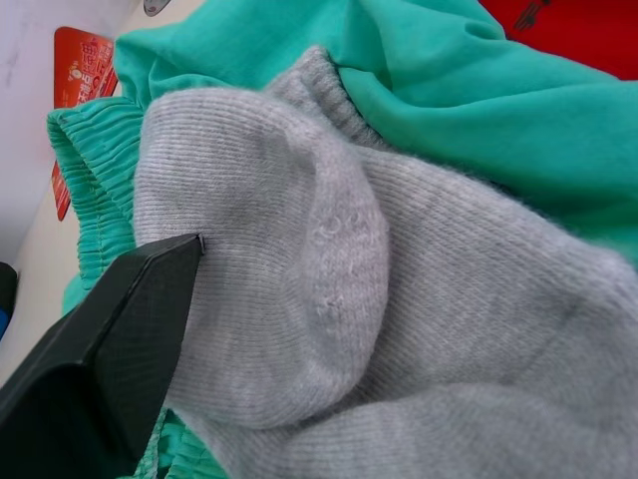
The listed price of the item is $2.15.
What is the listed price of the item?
The listed price of the item is $2.15.
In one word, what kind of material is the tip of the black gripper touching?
Fabric
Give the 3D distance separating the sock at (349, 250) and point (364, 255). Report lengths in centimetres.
0.3
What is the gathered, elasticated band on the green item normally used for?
It is normally used to keep a garment fitted snugly to the body.
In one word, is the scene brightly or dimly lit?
Brightly
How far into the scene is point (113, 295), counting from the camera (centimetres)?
6.6
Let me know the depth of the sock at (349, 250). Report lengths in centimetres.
7.3
